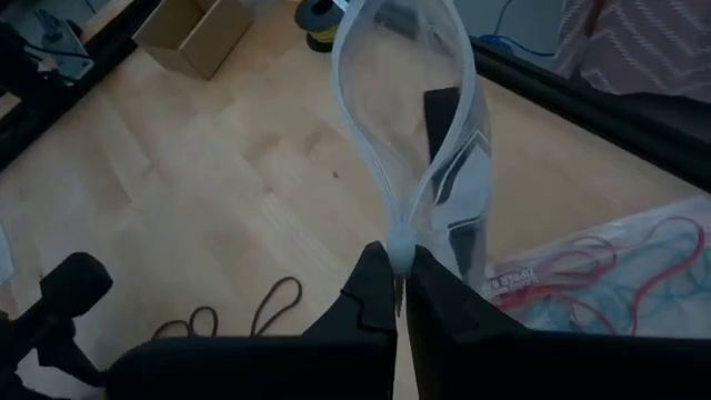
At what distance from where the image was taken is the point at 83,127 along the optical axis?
0.505 metres

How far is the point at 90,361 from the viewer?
1.029ft

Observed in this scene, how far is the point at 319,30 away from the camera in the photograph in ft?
1.283

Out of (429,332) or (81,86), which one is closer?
(429,332)

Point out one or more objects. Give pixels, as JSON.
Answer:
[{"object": "clear bag", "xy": [428, 132]}]

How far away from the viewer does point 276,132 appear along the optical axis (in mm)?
387

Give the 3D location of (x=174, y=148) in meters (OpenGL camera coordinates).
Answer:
(-0.218, 0.063, -0.427)

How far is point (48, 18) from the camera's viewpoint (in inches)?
24.03

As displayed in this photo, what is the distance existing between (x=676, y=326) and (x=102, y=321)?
0.468 m

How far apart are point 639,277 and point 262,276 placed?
0.922ft

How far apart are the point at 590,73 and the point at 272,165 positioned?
37.82 inches

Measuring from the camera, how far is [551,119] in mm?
297

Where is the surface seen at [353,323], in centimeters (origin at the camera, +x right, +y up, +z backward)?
(-0.1, -2.1, -6.1)

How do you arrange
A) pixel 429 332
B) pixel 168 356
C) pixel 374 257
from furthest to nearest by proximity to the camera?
pixel 374 257 → pixel 429 332 → pixel 168 356

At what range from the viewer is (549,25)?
1.151 metres

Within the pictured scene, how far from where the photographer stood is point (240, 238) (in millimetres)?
345

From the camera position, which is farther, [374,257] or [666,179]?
[666,179]

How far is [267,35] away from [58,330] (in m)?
0.382
